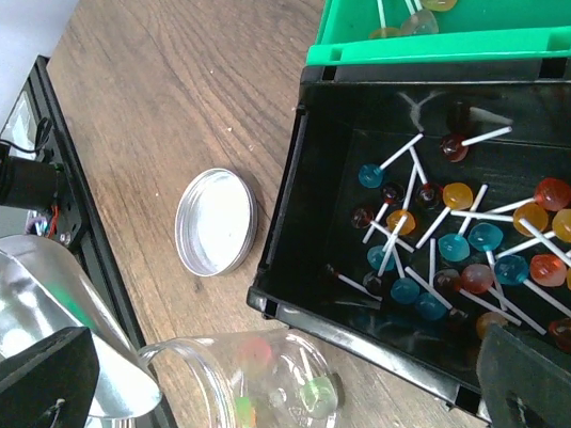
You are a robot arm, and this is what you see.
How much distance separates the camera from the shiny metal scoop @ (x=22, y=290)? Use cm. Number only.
20.6
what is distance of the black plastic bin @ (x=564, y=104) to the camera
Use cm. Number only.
14.8
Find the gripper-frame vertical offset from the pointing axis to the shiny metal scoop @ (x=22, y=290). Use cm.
5.7 down
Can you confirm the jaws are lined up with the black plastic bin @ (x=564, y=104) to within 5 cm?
no
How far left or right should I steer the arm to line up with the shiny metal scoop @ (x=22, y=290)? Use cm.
13.2 to the left
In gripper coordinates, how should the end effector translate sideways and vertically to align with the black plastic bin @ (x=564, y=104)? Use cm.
9.9 to the right / 4.0 up
